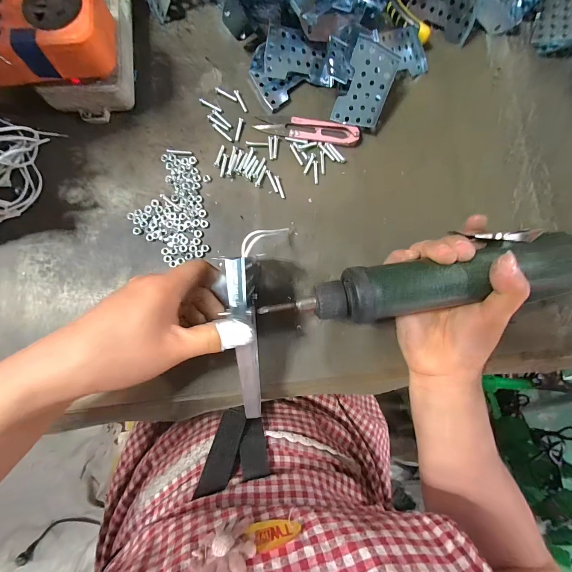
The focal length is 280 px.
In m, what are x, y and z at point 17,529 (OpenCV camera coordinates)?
(-0.834, 0.756, 0.865)

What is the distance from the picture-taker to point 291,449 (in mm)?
280

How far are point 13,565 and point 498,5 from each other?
5.591 feet

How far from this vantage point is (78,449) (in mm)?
898

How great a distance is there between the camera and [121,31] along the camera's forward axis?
245mm

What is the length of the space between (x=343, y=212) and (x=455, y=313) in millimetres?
135

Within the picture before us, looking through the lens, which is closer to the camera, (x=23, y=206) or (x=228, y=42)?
(x=23, y=206)

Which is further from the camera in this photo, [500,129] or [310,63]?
[500,129]

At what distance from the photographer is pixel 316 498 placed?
0.766 ft

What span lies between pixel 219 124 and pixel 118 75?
0.290 ft

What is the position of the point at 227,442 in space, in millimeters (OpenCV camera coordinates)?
(-56, 149, 264)

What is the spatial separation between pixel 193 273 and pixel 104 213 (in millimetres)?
132

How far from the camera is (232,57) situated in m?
0.282

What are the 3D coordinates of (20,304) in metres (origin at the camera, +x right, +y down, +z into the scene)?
(-0.228, 0.016, 0.239)

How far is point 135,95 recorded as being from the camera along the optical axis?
26.9 cm

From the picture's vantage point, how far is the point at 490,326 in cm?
20.2

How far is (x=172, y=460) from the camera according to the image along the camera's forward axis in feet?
0.922

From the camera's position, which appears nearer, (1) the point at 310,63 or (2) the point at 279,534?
(2) the point at 279,534

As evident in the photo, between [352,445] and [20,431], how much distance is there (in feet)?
1.034

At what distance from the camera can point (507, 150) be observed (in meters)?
0.300

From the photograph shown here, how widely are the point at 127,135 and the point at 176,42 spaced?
10.8 cm

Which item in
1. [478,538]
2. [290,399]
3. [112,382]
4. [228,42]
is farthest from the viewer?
[290,399]

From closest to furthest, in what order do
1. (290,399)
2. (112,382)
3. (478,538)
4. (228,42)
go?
(112,382) < (478,538) < (228,42) < (290,399)
